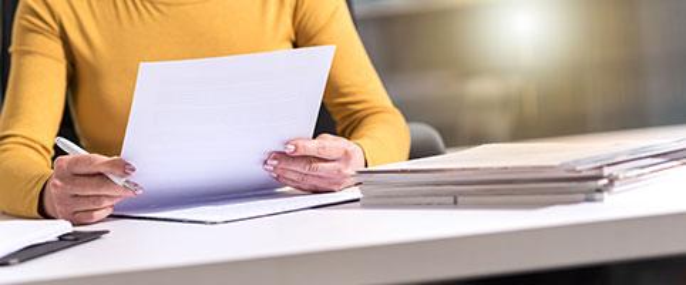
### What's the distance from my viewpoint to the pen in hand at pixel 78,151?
About 71.7 in

